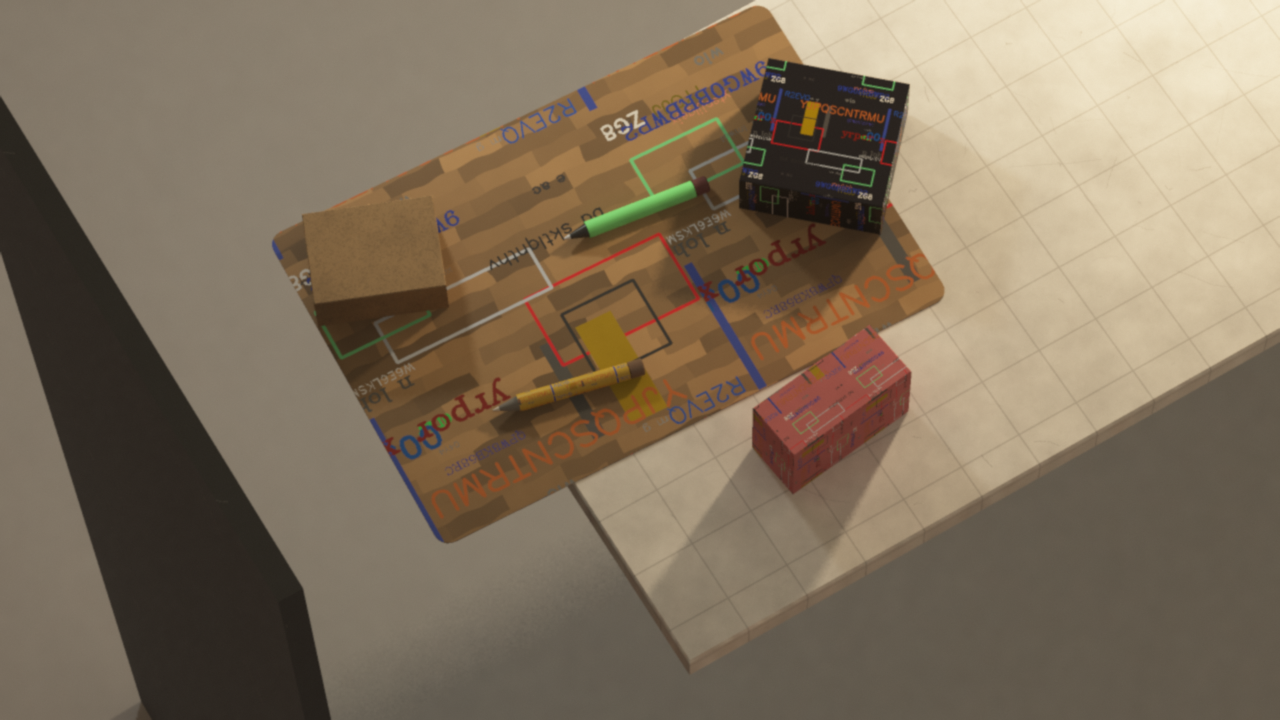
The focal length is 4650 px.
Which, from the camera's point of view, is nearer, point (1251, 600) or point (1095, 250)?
point (1095, 250)

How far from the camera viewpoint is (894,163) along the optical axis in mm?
3980

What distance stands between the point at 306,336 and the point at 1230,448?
957 mm

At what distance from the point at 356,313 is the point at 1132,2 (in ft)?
2.423

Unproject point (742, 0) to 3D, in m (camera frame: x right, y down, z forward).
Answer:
(0.110, -0.385, 4.974)

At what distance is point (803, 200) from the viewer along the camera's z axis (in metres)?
3.954

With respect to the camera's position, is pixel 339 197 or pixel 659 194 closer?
pixel 659 194

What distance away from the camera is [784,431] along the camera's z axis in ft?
12.524

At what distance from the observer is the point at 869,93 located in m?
3.980

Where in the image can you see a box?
(824, 146)

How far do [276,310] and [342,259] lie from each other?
0.903m

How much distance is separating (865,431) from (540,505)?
90.0cm

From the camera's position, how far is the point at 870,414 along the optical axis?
385.3 cm

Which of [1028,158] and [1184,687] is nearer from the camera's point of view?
[1028,158]

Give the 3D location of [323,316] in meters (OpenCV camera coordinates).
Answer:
(-0.268, -0.037, 3.936)

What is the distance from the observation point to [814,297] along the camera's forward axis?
3956 millimetres

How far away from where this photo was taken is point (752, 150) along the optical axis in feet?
12.987

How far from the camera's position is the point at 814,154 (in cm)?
395.6
